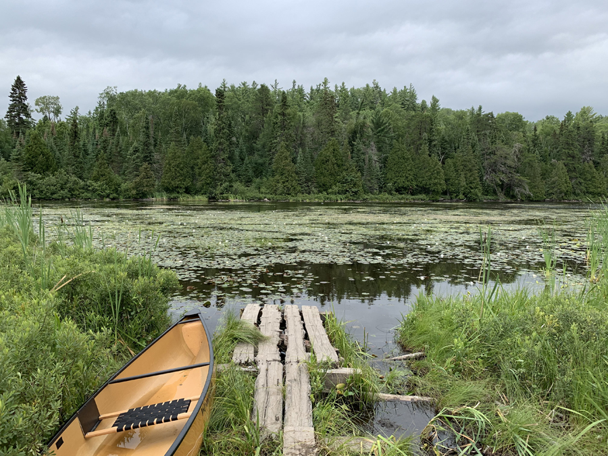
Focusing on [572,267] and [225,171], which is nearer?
[572,267]

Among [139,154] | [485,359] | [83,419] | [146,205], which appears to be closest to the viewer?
[83,419]

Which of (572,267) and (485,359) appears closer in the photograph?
(485,359)

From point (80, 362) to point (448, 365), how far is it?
3.35 m

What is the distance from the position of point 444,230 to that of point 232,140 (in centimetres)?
4709

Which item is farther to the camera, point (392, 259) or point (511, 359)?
point (392, 259)

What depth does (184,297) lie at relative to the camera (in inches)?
253

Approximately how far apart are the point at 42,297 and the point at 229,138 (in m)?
56.8

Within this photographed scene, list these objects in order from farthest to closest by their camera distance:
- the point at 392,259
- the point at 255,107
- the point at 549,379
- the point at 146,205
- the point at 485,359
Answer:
the point at 255,107, the point at 146,205, the point at 392,259, the point at 485,359, the point at 549,379

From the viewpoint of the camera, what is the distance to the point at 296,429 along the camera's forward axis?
8.88 feet

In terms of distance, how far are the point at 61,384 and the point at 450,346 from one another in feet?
11.8

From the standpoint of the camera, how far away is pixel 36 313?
249 cm

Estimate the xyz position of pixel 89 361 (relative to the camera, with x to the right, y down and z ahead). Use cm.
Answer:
(-167, 104, 283)

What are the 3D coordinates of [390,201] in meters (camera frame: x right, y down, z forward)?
(12.29, -3.73, 51.31)

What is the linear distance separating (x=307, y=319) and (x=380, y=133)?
194ft

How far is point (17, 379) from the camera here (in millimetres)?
1933

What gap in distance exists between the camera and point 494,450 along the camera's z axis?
2.64m

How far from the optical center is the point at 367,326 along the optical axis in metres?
5.39

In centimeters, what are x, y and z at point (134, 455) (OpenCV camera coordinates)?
(-121, 163, 259)

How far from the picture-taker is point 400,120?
6900 cm

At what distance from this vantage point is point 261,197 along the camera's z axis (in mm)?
50250

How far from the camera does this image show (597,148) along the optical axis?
64250 millimetres

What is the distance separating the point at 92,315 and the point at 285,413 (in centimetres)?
218
